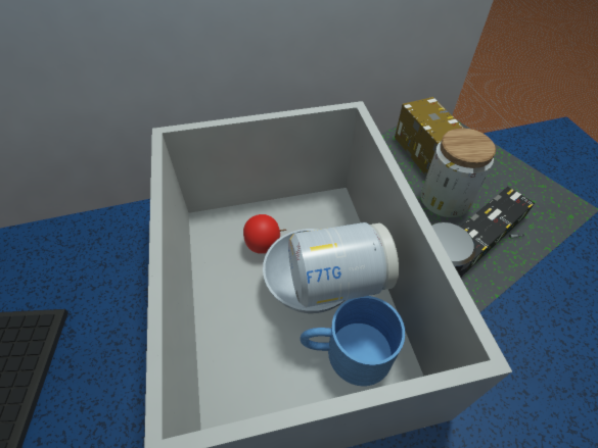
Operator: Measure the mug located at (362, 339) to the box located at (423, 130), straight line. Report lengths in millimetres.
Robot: 381 millimeters
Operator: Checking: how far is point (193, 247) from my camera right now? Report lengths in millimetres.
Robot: 617 millimeters
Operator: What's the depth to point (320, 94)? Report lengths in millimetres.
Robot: 1048 millimeters
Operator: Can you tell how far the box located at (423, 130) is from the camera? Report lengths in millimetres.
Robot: 685 millimeters
